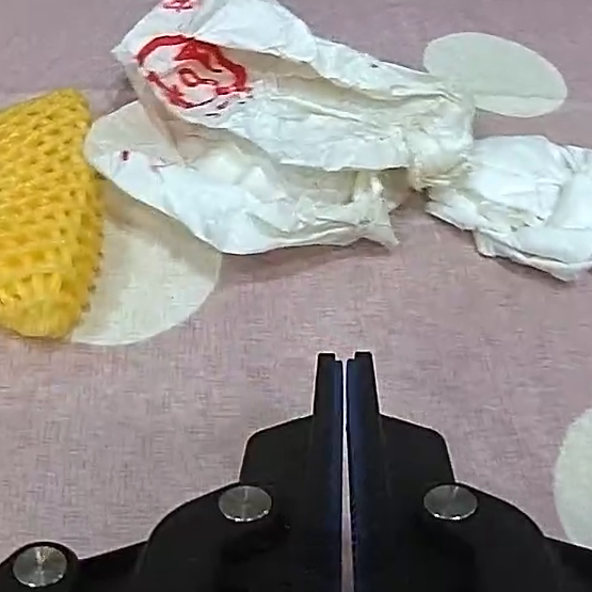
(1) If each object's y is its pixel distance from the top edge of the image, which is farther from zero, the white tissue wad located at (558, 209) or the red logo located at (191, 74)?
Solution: the white tissue wad
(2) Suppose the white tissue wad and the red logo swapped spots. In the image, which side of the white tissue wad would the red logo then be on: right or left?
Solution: right
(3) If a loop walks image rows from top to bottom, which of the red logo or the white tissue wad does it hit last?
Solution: the white tissue wad
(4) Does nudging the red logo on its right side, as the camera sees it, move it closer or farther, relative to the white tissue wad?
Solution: farther
